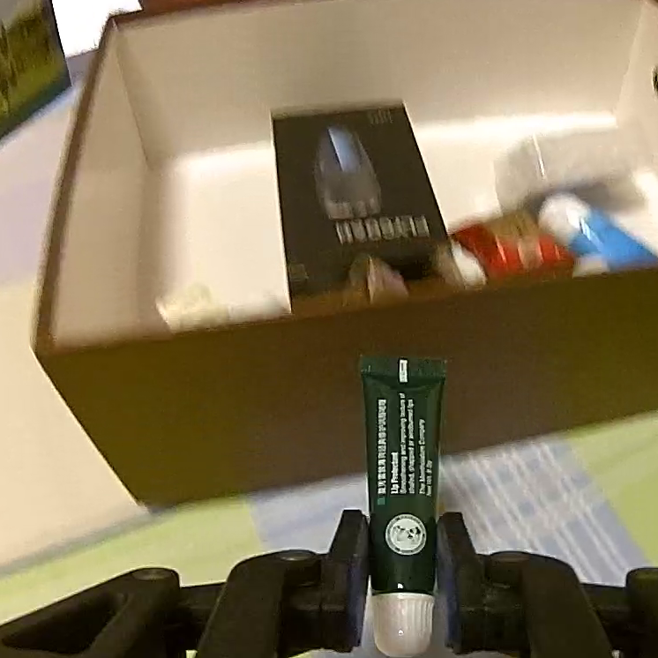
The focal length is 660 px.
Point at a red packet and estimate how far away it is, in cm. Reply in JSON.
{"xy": [512, 247], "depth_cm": 33.3}
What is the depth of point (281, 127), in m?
0.352
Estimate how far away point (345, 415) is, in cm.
24.0
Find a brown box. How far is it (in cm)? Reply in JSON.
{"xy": [507, 370], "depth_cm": 23.9}
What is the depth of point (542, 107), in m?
0.435
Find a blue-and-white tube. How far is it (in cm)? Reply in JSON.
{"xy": [604, 238], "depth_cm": 34.2}
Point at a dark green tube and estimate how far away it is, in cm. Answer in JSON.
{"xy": [401, 464], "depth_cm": 14.6}
